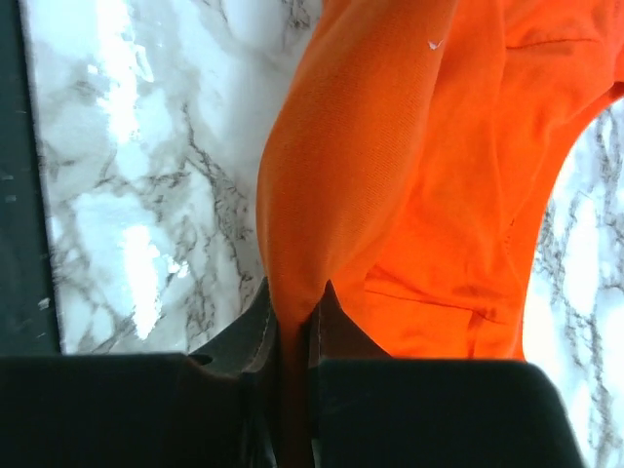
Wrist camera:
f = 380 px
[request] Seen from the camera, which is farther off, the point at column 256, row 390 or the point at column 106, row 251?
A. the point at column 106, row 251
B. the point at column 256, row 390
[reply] A
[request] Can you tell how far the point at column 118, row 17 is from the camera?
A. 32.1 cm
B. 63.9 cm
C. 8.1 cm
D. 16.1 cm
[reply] D
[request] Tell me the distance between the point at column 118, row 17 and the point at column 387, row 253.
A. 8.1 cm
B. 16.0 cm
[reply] B
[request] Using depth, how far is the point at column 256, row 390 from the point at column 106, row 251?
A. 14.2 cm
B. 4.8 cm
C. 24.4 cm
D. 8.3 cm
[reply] A
